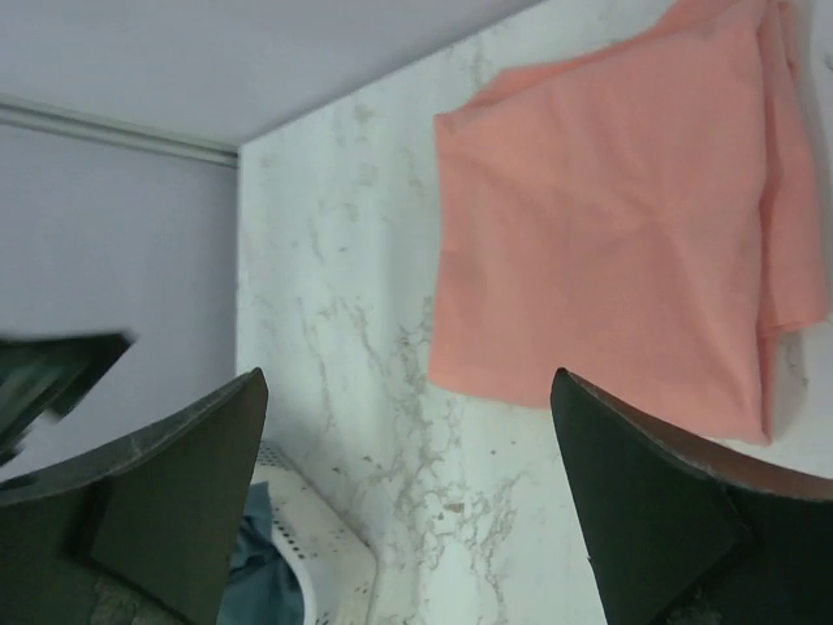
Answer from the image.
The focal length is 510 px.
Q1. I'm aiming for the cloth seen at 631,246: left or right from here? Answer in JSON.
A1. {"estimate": "right"}

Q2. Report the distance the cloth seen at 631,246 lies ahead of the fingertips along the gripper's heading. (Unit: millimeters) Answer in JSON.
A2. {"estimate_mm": 143}

